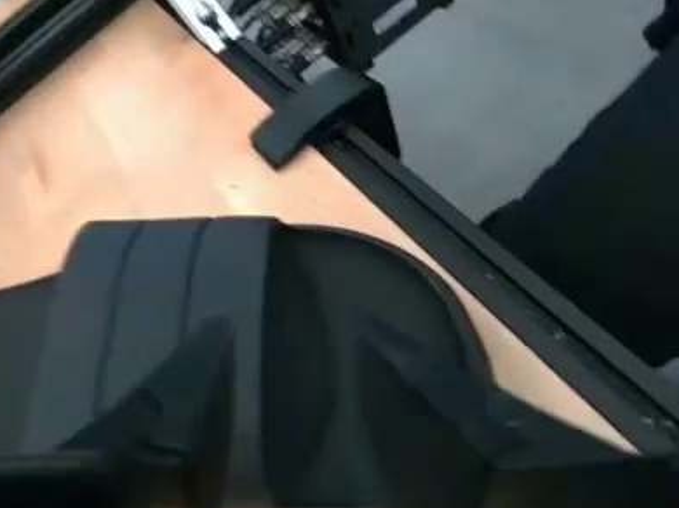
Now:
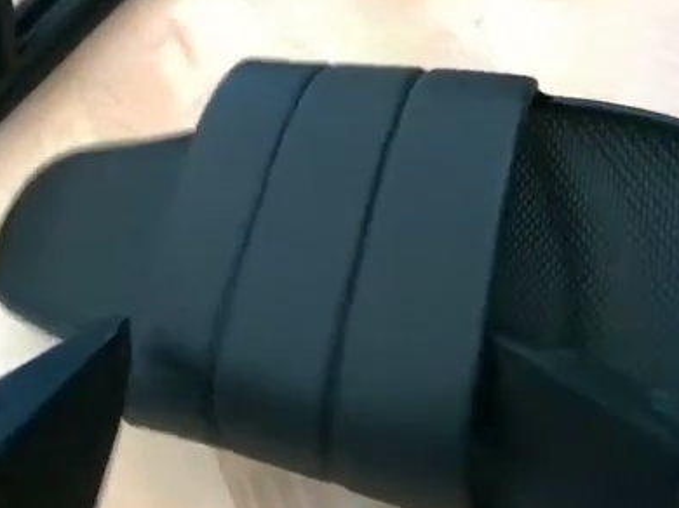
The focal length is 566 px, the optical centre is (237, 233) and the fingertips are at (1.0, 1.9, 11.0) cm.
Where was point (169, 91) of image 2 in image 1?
[26, 209]
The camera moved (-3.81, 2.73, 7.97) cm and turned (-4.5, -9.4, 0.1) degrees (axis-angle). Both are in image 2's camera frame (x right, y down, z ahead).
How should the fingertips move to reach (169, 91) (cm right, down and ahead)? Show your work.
Match in image 1: (26, 209)
Lens distortion: small
Without the rotation = (26, 209) rotated by (4.5, 9.4, -0.1) degrees = (126, 167)
Parallax in y = 167 − 91 = 76 px
Pixels from centre = 167 − 233 = -66 px
Depth = (focal length × move down − pixels from centre × move ahead) ÷ parallax = (566 × 2.73 − (-66) × 7.97) ÷ 76 = (1545.18 − (-526.02)) ÷ 76 = 2071.2 ÷ 76 = 27.3 cm
Right of the camera = (x − centre x) × depth ÷ focal length = (169 − 237) × 27.3 ÷ 566 = -3.3 cm
Down from the camera = (y − centre y) × depth ÷ focal length = (91 − 233) × 27.3 ÷ 566 = -6.8 cm
From the fingertips = (right, down, depth) − fingertips = (-3.3, -6.8, 27.3) − (1.0, 1.9, 11.0) = (-4.3, -8.7, 16.3) cm
Between the fingers? no
